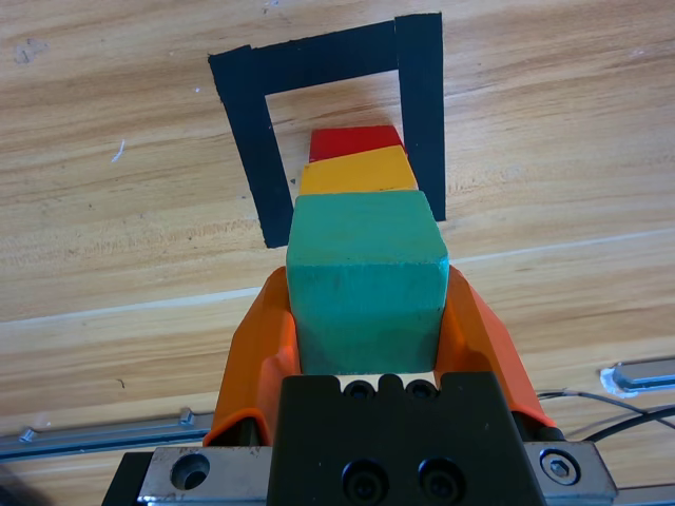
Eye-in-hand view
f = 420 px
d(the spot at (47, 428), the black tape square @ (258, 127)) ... 31.5 centimeters
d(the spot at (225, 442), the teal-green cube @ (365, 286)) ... 4.8 centimeters
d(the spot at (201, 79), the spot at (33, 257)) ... 15.3 centimeters
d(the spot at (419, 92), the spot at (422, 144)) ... 2.6 centimeters
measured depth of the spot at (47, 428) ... 33.6 centimeters
